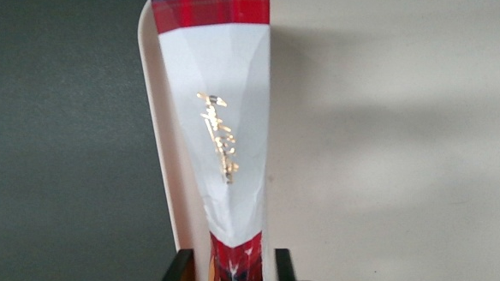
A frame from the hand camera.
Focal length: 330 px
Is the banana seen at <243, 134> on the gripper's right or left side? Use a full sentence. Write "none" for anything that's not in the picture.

none

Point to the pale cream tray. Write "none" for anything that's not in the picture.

<389, 161>

